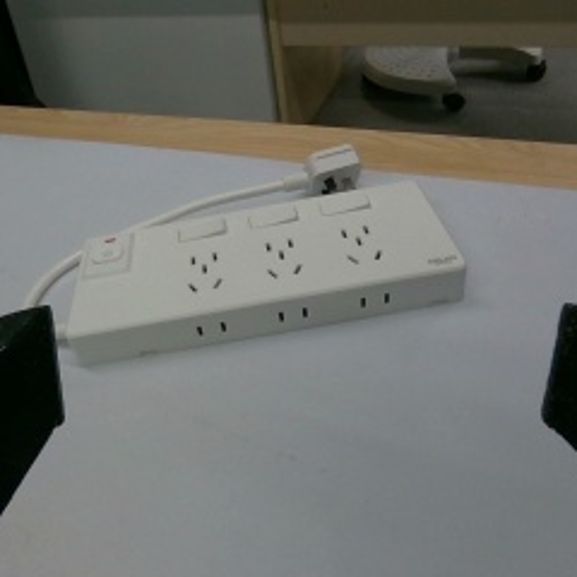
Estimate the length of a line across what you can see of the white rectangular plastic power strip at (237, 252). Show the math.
True size ≈ 25.3 cm
Edge pixels: (32, 290), (436, 216)
Size in pixels = sqrt((436 - 32)^2 + (290 - 216)^2) = 411 px
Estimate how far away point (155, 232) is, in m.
0.328
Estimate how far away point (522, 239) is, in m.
0.310
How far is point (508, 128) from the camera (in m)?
1.586
